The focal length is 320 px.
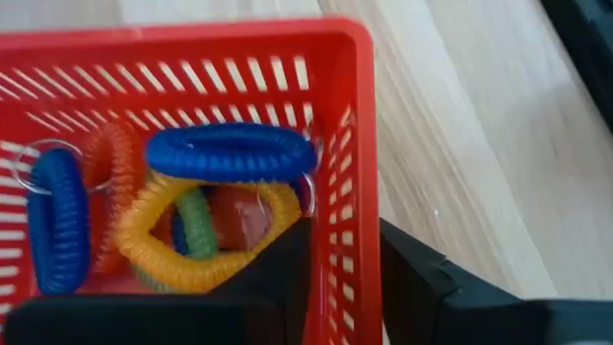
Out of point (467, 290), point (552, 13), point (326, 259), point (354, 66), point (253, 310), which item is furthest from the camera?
point (552, 13)

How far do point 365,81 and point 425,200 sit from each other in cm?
6.7

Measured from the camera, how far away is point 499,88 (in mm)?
134

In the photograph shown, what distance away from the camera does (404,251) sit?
78 millimetres

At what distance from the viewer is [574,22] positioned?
0.135 metres

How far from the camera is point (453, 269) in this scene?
6.9 centimetres

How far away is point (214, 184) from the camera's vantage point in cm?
13.3

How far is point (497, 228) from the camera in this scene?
122 mm

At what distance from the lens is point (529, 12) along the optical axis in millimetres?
140

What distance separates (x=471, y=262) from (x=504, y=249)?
0.013m

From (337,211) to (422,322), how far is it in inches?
1.61

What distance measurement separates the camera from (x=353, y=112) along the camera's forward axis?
83mm

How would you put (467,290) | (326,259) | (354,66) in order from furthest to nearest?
(326,259)
(354,66)
(467,290)

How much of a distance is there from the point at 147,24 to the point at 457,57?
0.148 metres

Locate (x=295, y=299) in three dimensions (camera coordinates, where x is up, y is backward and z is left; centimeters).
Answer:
(-2.7, -6.8, 0.2)

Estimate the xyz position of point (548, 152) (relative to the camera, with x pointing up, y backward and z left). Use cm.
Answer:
(0.8, -12.6, -9.7)

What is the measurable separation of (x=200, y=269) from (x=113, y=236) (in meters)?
0.039

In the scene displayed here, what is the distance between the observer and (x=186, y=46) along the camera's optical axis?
0.087 m

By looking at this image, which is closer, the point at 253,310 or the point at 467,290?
the point at 253,310

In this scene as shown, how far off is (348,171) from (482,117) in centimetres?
8.0

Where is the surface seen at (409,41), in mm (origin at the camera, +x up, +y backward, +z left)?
(58, -142, -46)

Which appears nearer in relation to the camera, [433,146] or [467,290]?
[467,290]

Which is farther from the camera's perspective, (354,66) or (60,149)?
(60,149)
